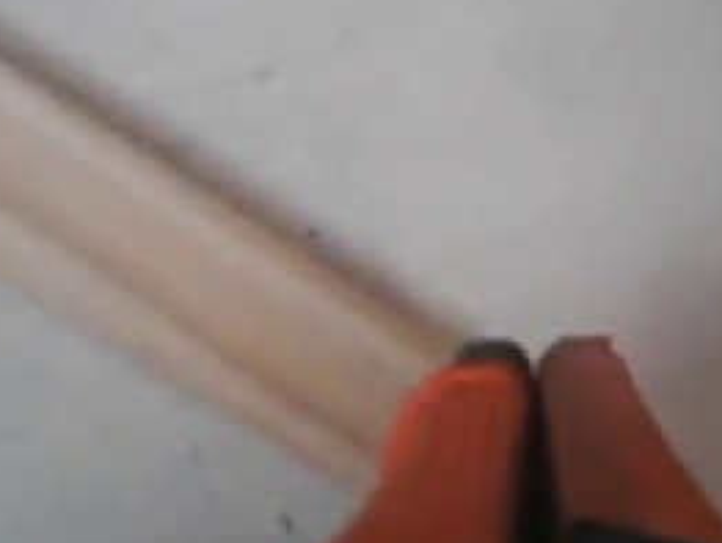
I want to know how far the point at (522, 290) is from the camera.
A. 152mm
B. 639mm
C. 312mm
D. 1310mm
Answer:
A
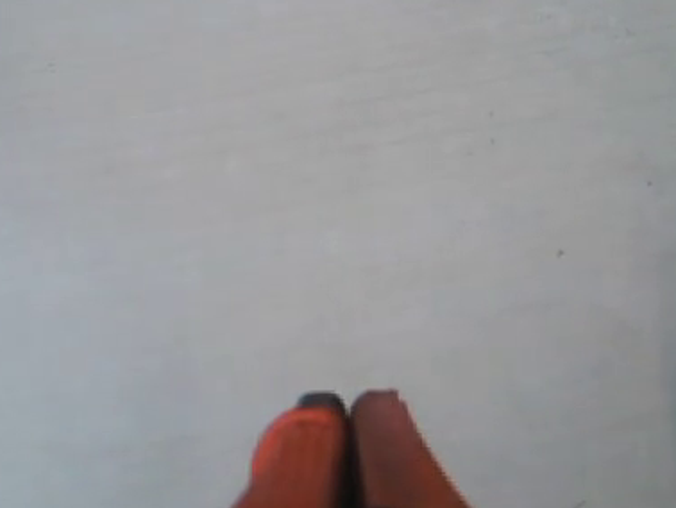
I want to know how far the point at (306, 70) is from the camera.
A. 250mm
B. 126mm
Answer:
A
